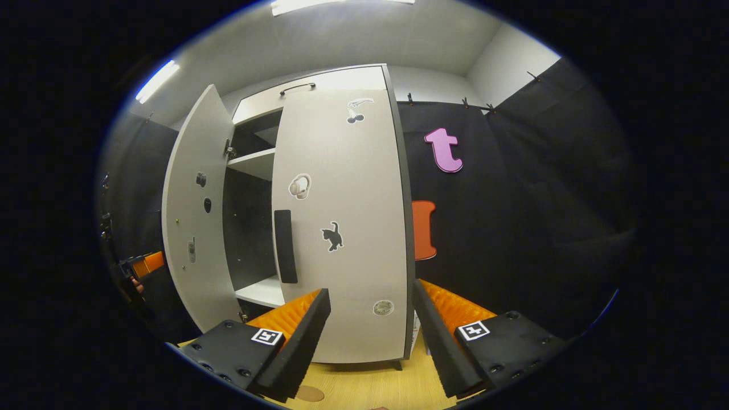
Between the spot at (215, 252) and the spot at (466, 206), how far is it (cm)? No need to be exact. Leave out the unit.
103
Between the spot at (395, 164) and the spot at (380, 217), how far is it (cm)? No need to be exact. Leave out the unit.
13
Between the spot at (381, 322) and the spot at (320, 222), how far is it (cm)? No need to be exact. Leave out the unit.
29
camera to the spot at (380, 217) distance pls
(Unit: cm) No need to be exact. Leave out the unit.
36
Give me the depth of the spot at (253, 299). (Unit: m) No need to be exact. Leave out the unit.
0.40
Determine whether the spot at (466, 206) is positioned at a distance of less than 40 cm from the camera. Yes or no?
no
